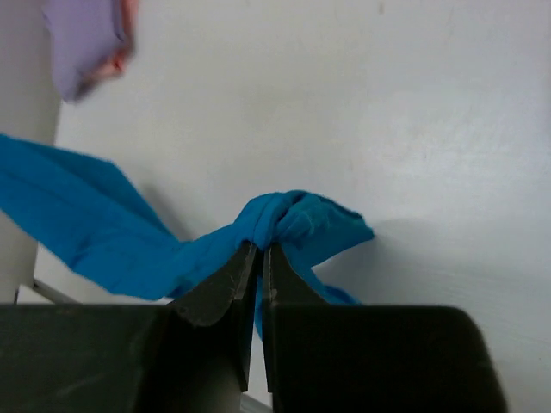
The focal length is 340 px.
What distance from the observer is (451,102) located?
0.327 metres

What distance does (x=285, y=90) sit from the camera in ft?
1.422

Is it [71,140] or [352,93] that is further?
[71,140]

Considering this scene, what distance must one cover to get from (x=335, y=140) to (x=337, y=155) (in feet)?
0.059

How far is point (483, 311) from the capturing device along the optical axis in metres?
0.299

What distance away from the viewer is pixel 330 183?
0.389m

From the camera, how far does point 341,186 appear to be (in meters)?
0.382

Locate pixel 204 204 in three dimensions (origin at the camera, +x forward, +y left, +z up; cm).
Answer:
(49.2, 10.4, 1.1)

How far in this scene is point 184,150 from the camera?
0.525m

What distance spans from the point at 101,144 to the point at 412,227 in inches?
23.33

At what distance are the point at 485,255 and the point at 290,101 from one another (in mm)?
278

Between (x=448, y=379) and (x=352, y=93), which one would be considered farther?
(x=352, y=93)

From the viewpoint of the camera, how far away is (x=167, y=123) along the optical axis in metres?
0.553

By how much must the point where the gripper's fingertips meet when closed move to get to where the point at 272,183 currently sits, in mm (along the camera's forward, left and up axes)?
(283, -2, 52)

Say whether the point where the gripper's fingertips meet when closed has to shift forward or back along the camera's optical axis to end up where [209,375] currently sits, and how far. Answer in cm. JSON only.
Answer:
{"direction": "back", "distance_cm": 8.3}

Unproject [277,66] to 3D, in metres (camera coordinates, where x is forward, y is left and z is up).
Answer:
(0.443, -0.002, 0.192)

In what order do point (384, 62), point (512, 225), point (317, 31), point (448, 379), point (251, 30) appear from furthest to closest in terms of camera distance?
1. point (251, 30)
2. point (317, 31)
3. point (384, 62)
4. point (512, 225)
5. point (448, 379)

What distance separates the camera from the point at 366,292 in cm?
35.6

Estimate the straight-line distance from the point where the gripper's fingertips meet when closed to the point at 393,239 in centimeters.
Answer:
23.5

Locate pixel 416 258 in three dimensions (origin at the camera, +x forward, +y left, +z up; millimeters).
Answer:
(333, -139, -46)

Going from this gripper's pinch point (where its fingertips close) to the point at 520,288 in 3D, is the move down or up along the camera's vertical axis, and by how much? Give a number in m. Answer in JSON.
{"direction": "down", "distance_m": 0.049}

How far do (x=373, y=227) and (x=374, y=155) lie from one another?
3.08 inches

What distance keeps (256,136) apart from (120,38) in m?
0.349

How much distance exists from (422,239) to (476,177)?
0.075 meters

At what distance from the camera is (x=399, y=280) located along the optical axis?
0.339 metres

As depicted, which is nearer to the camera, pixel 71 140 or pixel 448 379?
pixel 448 379

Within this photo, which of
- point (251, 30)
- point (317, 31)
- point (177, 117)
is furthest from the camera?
point (177, 117)
